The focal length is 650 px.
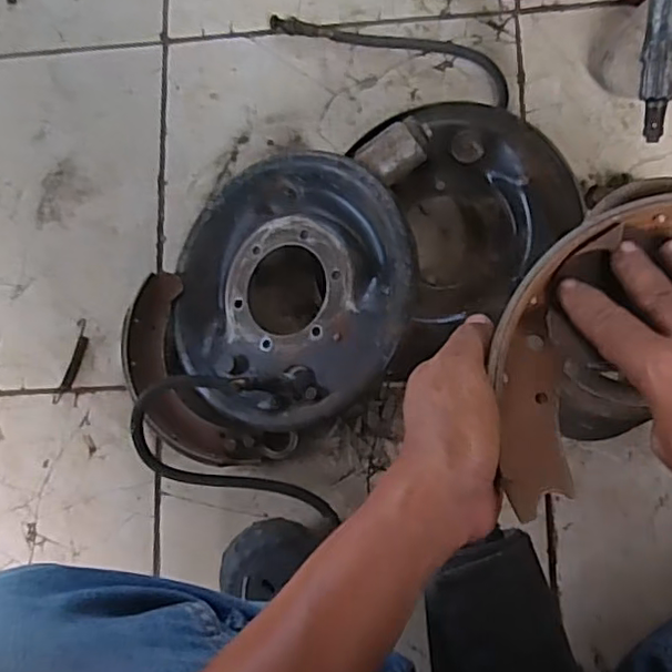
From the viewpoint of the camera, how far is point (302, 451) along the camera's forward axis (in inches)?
27.04

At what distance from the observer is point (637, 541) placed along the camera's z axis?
622mm

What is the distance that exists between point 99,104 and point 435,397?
0.648 m

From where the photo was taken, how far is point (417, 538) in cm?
28.1

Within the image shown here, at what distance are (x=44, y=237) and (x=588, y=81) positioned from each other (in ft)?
2.052

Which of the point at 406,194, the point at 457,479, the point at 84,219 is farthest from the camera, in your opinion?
the point at 84,219

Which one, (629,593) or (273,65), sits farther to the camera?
(273,65)

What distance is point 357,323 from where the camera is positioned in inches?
24.47

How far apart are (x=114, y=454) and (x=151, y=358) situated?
0.370 feet

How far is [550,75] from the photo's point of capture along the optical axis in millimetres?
724

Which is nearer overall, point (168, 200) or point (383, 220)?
point (383, 220)

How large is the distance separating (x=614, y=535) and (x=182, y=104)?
0.665 m

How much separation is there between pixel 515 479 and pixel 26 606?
0.728 feet

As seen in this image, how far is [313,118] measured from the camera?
756mm

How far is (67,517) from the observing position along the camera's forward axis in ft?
2.345

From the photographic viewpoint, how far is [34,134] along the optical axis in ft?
2.627

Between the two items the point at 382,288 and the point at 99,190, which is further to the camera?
the point at 99,190

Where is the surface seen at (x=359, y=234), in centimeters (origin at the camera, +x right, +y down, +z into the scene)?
(2.4, -9.7, 64.6)

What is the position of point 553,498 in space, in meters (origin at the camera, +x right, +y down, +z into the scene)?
(0.220, 0.164, 0.633)

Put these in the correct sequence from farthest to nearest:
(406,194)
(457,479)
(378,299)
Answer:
(406,194), (378,299), (457,479)

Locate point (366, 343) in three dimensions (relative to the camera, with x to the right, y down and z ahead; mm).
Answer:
(29, 8, 615)

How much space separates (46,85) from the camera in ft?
2.641

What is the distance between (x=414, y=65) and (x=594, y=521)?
1.736ft
